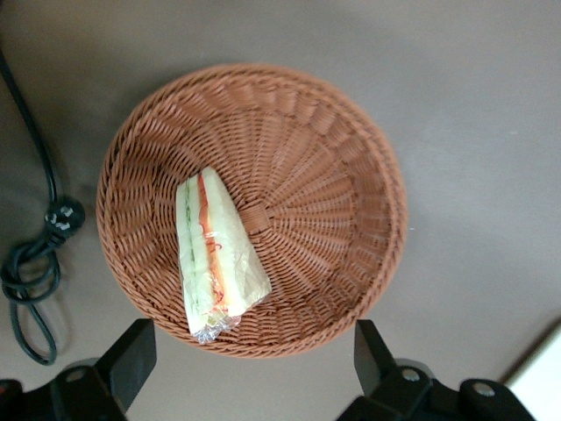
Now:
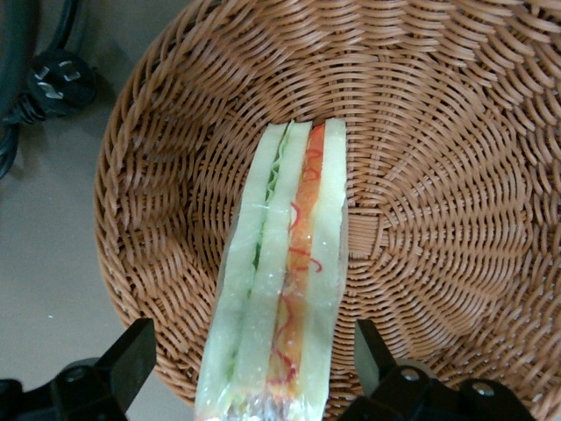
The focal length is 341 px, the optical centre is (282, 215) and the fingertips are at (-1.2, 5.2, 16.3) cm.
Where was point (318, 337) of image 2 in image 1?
[229, 277]
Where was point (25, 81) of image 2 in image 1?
[48, 227]
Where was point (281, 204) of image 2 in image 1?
[195, 225]
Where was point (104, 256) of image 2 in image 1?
[117, 274]
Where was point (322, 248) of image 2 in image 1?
[219, 238]
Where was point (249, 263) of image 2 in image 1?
[189, 260]
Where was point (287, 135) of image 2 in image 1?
[188, 187]
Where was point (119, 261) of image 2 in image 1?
[126, 274]
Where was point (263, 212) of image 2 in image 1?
[188, 233]
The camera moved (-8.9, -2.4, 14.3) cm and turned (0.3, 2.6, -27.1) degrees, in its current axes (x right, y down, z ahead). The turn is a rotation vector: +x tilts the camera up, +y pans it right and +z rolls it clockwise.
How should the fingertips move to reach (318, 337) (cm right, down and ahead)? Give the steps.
Same point in image 1: (229, 277)
Lens distortion: small
With the camera's turn undone = (229, 277) rotated by (-0.3, -2.6, 27.1) degrees = (190, 244)
Disparity in x = 190 - 318 = -128 px
Pixels from centre = 190 - 282 = -92 px
Depth = (focal length * move right - pixels from centre * move ahead) / disparity = (341 * (-8.9) - (-92) * 14.3) / (-128) = (-3034.9 - (-1315.6)) / (-128) = -1719.3 / (-128) = 13.4 cm
Right of the camera = (x - centre x) * depth / focal length = (318 - 282) * 13.4 / 341 = 1.4 cm
Down from the camera = (y - centre y) * depth / focal length = (337 - 215) * 13.4 / 341 = 4.8 cm
From the fingertips = (right, down, depth) - fingertips = (1.4, 4.8, 13.4) - (-1.2, 5.2, 16.3) = (2.6, -0.4, -2.9) cm
Would the fingertips close on that exact spot? maybe
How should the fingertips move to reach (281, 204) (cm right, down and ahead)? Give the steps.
Same point in image 1: (195, 225)
Lens distortion: small
With the camera's turn undone = (195, 225) rotated by (-0.3, -2.6, 27.1) degrees = (184, 182)
Disparity in x = 184 - 281 = -97 px
Pixels from centre = 184 - 282 = -98 px
Depth = (focal length * move right - pixels from centre * move ahead) / disparity = (341 * (-8.9) - (-98) * 14.3) / (-97) = (-3034.9 - (-1401.4)) / (-97) = -1633.5 / (-97) = 16.8 cm
Right of the camera = (x - centre x) * depth / focal length = (281 - 282) * 16.8 / 341 = 0.0 cm
Down from the camera = (y - centre y) * depth / focal length = (204 - 215) * 16.8 / 341 = -0.5 cm
From the fingertips = (right, down, depth) - fingertips = (0.0, -0.5, 16.8) - (-1.2, 5.2, 16.3) = (1.2, -5.7, 0.5) cm
Would the fingertips close on that exact spot? no
